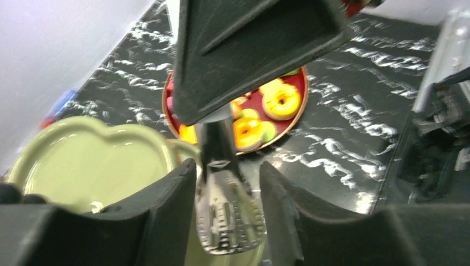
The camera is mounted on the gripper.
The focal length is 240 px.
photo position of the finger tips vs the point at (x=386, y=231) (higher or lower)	Higher.
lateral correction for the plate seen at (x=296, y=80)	Right.
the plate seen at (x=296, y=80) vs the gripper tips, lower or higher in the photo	Higher.
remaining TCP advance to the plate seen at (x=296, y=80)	32.3 cm.
